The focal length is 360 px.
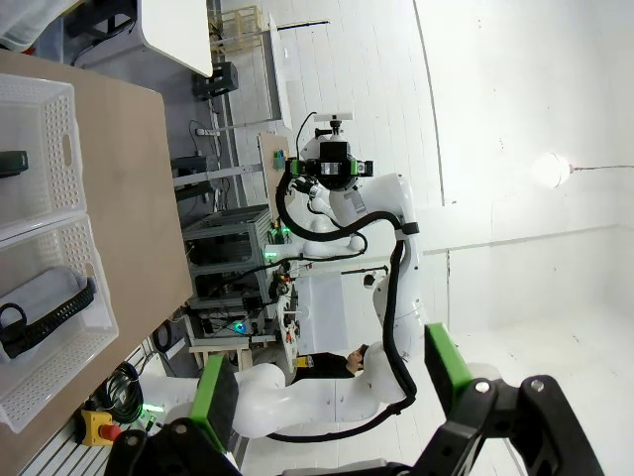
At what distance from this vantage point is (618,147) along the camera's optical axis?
3139mm

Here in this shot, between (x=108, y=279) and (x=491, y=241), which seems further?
(x=491, y=241)

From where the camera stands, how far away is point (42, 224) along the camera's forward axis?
0.387 meters

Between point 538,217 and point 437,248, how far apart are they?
1264 millimetres

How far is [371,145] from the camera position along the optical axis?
3690mm

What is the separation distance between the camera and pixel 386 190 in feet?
2.530

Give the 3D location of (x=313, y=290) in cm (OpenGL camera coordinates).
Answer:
(-4.0, -34.0, -262.0)

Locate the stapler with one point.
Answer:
[11, 163]

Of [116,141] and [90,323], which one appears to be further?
[116,141]

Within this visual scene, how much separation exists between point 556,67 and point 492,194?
1.727m

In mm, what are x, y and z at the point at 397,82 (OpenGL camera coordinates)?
(828, 1689, -3474)

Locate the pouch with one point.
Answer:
[45, 308]

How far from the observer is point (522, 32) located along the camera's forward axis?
10.067 ft

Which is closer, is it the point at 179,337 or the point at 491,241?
the point at 179,337

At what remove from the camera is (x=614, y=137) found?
3123 mm

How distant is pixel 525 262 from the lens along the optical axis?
3696 mm

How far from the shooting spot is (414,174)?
145.72 inches

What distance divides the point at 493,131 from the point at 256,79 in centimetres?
262.5

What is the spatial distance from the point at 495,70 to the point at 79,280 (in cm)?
407.9
